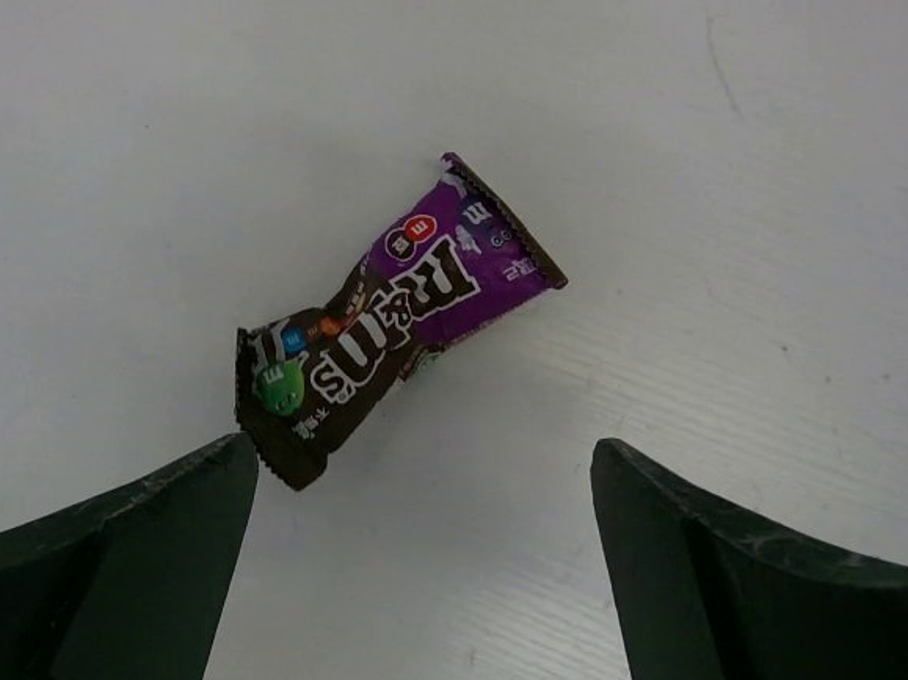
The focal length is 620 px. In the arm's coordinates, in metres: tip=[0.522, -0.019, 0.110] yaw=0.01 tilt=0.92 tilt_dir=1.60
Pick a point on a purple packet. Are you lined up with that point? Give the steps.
Purple packet: pixel (460, 262)
Going straight down, the gripper lands at: (435, 434)
Error right in the image ~ 0.009 m
Error up in the image ~ 0.060 m
Image right, in the arm's axes = (cos(yaw), sin(yaw)) = (cos(0.01), sin(0.01)) = (1.000, 0.010)
Image up, in the arm's axes = (-sin(yaw), cos(yaw)) = (-0.010, 1.000)
Move = error right * image right + error up * image up = 0.009 * (1.000, 0.010) + 0.060 * (-0.010, 1.000) = (0.008, 0.060) m
Target = tip + move = (0.522, -0.019) + (0.008, 0.060) = (0.530, 0.041) m
Distance to move = sqrt(0.008**2 + 0.060**2) = 0.061 m
Lined up (within 0.02 m)? 0.061 >= 0.02, so no
